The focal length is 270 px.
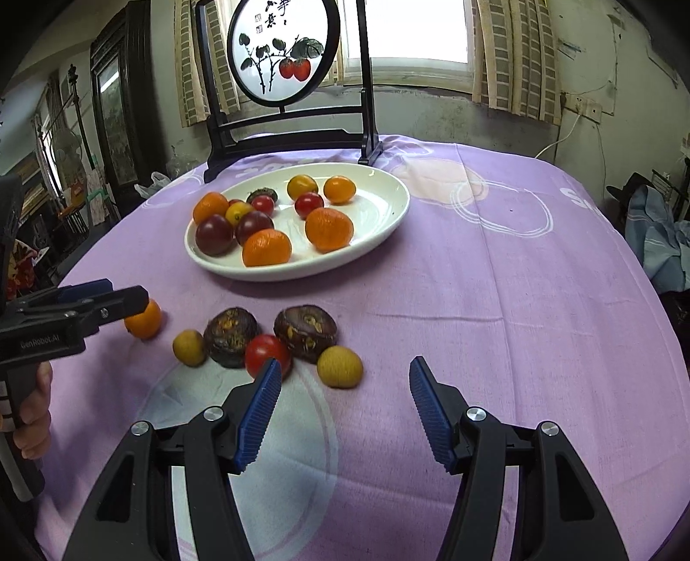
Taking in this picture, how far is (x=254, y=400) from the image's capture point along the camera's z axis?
0.083 metres

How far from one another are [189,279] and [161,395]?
0.433ft

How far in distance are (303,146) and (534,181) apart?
1.409 ft

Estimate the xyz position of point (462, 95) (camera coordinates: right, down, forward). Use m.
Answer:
(0.439, -0.702, 0.759)

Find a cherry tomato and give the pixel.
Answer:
(267, 354)

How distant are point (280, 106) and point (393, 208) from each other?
342mm

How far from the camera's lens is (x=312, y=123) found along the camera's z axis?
1009 millimetres

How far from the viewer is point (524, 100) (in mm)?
566

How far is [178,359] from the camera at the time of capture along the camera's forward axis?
17.8 centimetres

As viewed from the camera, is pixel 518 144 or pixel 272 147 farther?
pixel 518 144

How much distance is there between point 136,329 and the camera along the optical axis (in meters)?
0.177

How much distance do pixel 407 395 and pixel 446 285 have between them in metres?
0.104

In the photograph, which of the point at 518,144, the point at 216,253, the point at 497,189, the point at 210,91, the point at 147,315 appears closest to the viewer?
the point at 147,315

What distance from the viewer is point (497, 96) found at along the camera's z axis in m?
0.567

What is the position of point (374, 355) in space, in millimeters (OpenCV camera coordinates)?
(20, 50, 173)

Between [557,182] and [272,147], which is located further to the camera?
[272,147]

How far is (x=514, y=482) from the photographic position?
9.4cm

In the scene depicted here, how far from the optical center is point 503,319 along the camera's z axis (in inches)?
7.14
